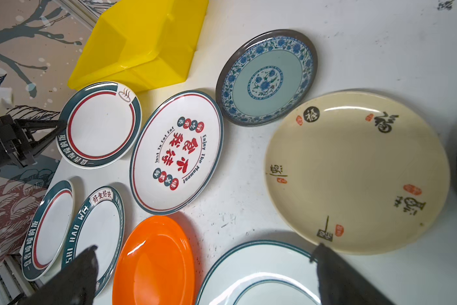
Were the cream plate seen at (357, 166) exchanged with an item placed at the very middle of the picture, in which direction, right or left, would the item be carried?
right
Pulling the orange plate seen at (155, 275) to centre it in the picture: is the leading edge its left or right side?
right
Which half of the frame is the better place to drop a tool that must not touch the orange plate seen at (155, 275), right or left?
right
